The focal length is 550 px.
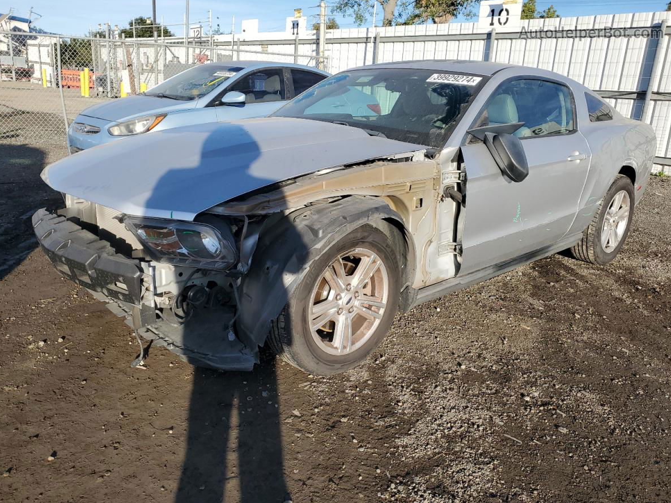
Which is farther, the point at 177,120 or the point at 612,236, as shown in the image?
the point at 177,120

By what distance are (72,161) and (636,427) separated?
11.3 ft

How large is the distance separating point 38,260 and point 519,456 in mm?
4095

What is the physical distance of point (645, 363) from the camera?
11.5 feet

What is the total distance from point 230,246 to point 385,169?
3.33 ft

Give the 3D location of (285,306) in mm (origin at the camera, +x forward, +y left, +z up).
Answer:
(2692, 247, -270)

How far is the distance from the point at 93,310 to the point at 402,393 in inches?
88.8

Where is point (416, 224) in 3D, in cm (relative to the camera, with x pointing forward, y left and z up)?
(328, -49, 16)

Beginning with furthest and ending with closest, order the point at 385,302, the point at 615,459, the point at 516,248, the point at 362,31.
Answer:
1. the point at 362,31
2. the point at 516,248
3. the point at 385,302
4. the point at 615,459

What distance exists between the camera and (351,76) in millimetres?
4496

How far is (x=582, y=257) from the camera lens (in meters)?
5.16

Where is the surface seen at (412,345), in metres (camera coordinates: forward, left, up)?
(3.57, -0.50, -0.62)

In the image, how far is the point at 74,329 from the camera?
354 centimetres

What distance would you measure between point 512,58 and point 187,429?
11508 millimetres

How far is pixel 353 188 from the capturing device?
2918 mm

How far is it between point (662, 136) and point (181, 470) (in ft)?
36.1

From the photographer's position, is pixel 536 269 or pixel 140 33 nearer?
pixel 536 269

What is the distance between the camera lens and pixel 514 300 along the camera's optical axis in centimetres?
441

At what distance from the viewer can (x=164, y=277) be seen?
8.84 feet

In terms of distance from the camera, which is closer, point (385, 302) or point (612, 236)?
point (385, 302)

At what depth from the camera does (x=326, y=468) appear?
7.92ft

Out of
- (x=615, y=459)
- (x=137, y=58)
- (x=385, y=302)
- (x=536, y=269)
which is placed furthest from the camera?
(x=137, y=58)

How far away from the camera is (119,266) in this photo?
2622 millimetres
